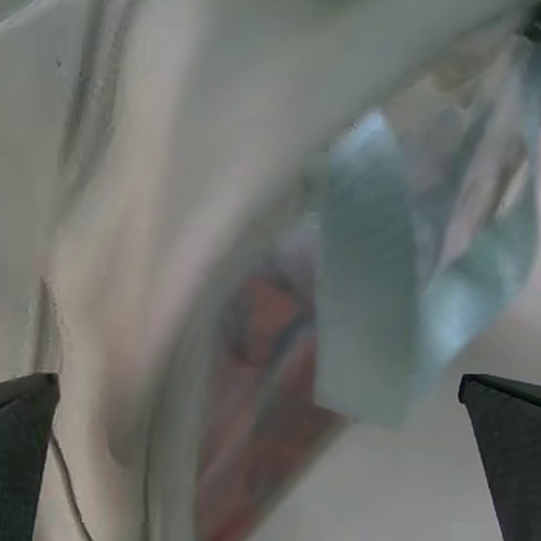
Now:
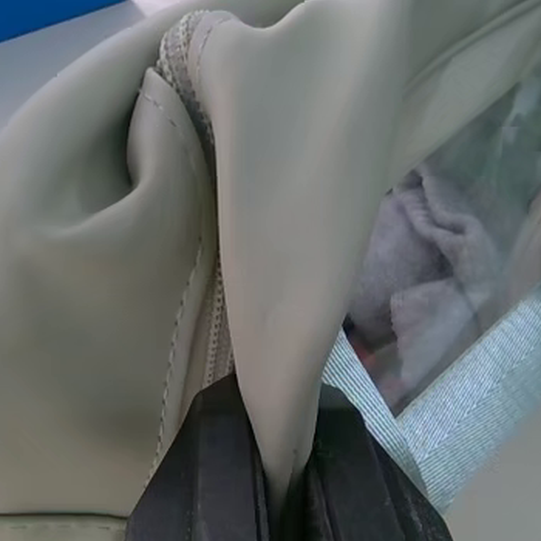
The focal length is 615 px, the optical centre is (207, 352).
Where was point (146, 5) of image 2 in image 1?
hidden
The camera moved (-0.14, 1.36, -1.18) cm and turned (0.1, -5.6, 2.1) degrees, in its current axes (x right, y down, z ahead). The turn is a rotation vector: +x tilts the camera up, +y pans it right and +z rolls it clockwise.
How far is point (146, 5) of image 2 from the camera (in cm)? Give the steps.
In image 1: hidden, so can't triangulate
Depth ≈ 51.6 cm
